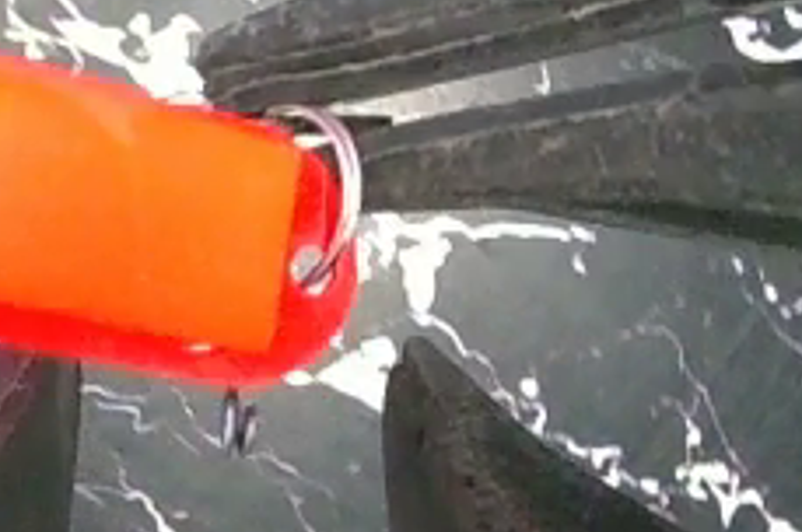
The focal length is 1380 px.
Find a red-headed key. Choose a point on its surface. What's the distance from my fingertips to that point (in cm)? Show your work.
Where the fingertips would meet: at (223, 351), depth ~ 14.9 cm
Red-headed key: at (50, 211), depth ~ 10.5 cm
Forward = object depth - fingertip depth = 10.5 - 14.9 = -4.4 cm
Right of the fingertips ~ -1.3 cm
Down from the fingertips ~ -1.6 cm
Distance = sqrt(forward**2 + right**2 + down**2) = sqrt((-4.4)**2 + (-1.3)**2 + (-1.6)**2) = 4.9 cm
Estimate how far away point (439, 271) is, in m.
0.354
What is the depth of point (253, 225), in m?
0.112
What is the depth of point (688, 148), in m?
0.102
